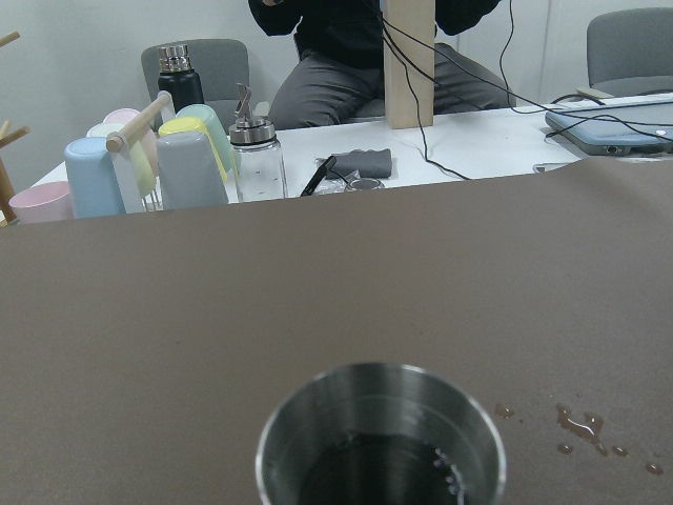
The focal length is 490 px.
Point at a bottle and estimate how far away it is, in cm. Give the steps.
Location: (179, 79)
Edge pixels: (158, 82), (195, 71)
Span in the image = √((195 - 158)² + (82 - 71)²) = 39 px
Actual span ≈ 6.3 cm
Distance = focal length × actual span / span in the image = 490 × 6.3 / 39 = 79.2 cm
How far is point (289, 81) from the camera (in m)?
1.283
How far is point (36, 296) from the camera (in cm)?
37.4
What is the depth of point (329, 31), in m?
1.300
